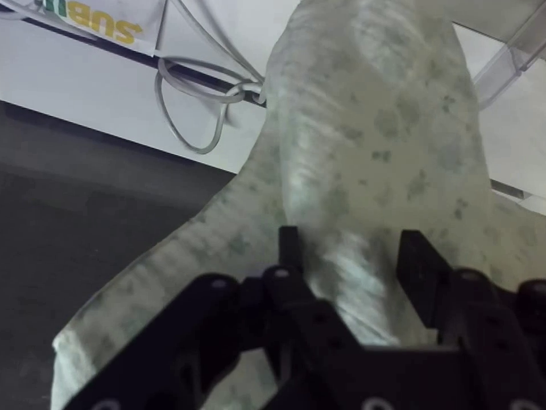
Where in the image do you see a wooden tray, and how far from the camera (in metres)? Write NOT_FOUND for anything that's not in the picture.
NOT_FOUND
